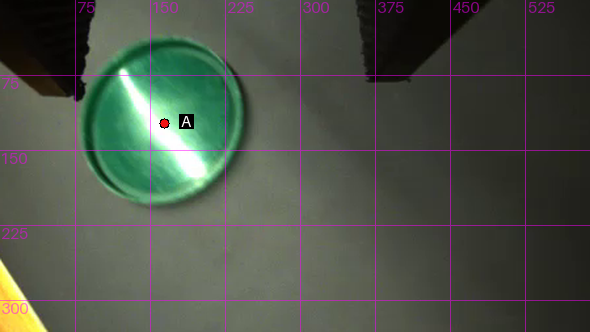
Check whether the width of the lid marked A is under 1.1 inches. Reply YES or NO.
NO.

